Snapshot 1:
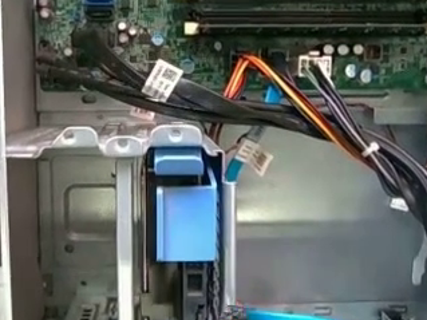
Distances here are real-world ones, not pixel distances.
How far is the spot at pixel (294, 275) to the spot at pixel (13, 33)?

~0.233 m

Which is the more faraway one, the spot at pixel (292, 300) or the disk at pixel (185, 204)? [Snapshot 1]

the spot at pixel (292, 300)

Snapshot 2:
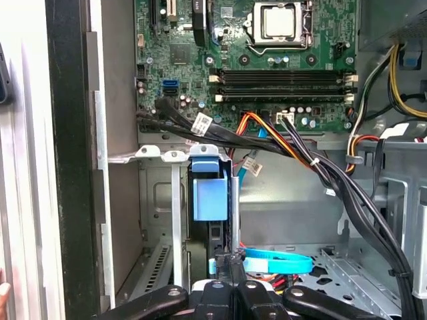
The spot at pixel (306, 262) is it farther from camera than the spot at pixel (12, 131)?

no

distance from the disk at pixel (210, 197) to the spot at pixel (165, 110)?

~0.119 m

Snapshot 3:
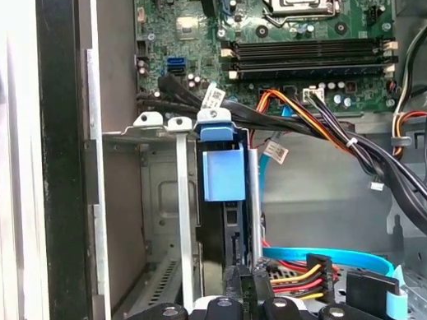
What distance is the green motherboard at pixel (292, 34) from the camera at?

~0.304 m

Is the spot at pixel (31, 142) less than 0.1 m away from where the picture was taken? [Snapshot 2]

no

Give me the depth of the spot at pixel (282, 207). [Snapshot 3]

~0.327 m

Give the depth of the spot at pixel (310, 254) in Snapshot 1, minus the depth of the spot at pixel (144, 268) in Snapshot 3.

0.064 m

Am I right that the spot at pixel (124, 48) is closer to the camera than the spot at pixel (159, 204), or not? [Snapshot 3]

yes

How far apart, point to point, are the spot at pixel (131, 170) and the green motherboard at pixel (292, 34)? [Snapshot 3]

~0.197 m

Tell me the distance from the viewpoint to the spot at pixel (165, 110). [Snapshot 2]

~0.250 m

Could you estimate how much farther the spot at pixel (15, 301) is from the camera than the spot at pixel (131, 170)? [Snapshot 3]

~0.047 m

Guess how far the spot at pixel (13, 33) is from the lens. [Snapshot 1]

~0.263 m

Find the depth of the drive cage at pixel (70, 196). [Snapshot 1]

~0.333 m

